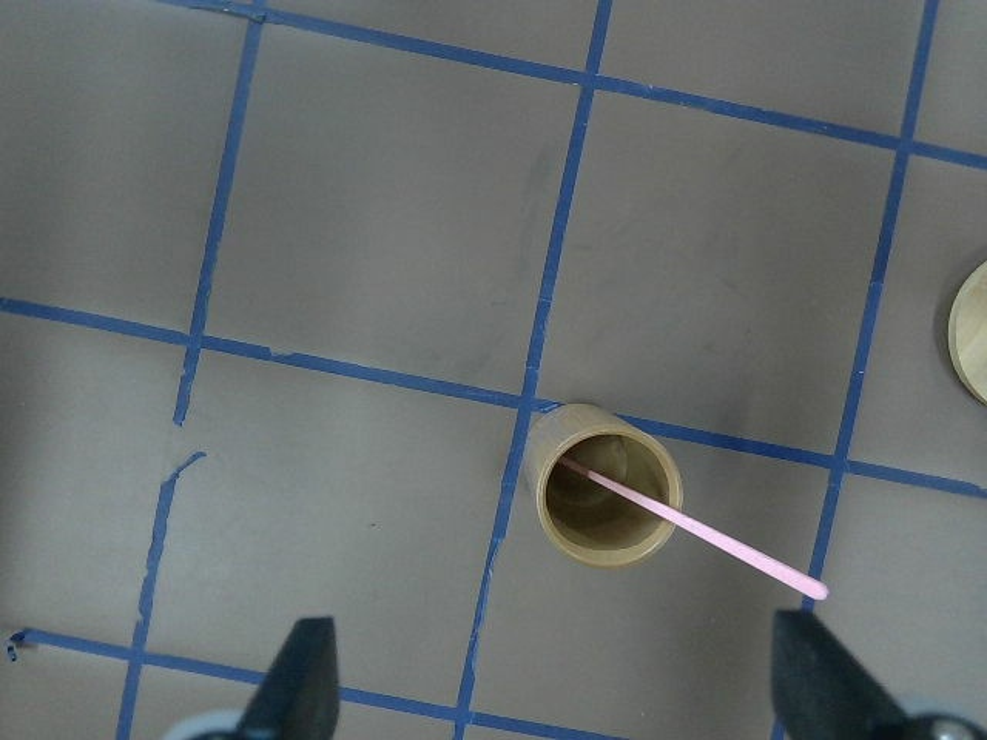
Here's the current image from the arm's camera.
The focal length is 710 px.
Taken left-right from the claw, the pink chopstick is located 4.5 inches right.
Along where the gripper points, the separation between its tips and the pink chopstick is 7.4 inches.
